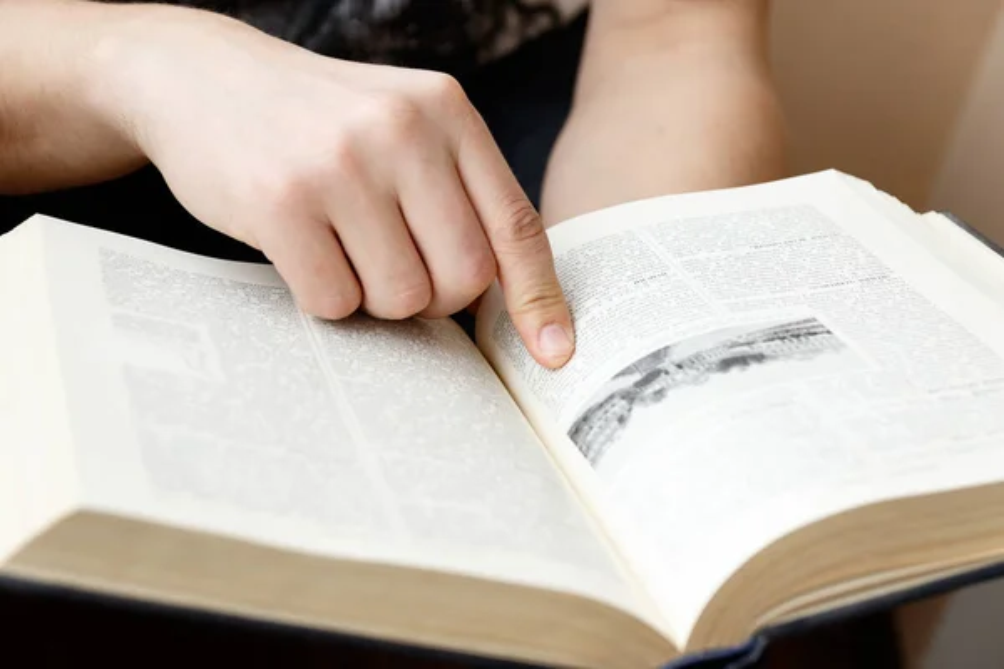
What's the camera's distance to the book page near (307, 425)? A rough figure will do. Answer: Around 0.41 m
